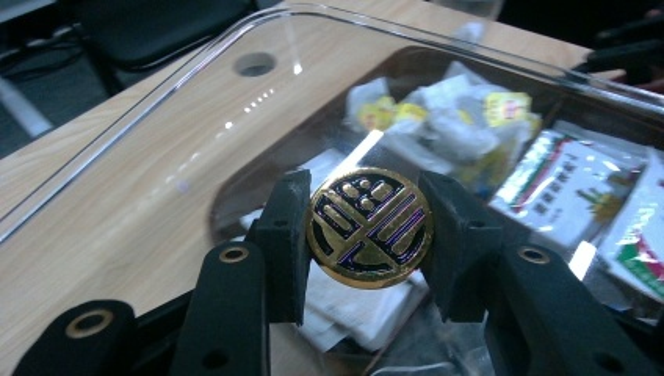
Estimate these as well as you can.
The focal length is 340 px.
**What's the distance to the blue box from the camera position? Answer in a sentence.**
No blue box in view, so I can't say.

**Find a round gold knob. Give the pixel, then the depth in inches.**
column 370, row 229, 3.6 inches

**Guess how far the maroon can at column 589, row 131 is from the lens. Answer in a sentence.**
There isn't a maroon can in this view.

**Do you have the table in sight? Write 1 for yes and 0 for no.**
1

